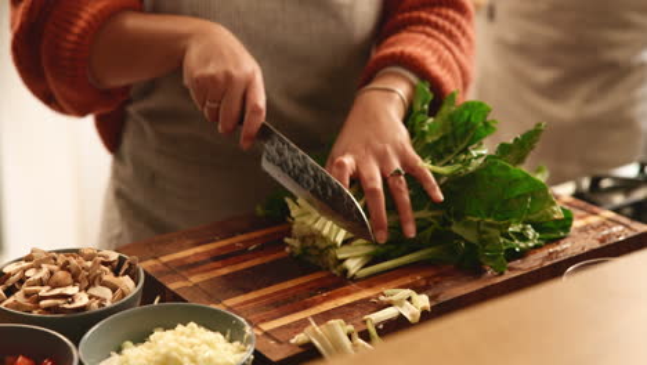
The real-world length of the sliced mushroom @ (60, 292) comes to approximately four centimetres.
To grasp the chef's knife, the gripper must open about four centimetres.
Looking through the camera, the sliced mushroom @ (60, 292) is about one hundred fourteen centimetres away.
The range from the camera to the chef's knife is one hundred twenty-eight centimetres.
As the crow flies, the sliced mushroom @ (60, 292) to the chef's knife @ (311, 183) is twenty-eight centimetres.
